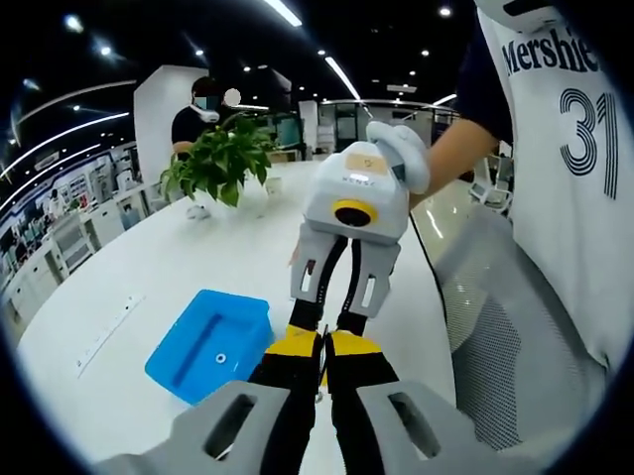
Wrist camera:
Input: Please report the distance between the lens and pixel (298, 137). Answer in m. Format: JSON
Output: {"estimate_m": 1.707}
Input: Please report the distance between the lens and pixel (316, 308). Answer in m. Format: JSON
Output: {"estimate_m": 0.156}
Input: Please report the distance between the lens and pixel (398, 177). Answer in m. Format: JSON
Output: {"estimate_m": 0.127}
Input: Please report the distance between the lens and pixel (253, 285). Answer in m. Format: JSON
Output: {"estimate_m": 0.376}
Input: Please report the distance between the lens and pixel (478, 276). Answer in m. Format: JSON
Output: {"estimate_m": 0.282}
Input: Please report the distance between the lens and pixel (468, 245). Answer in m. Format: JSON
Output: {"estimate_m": 0.307}
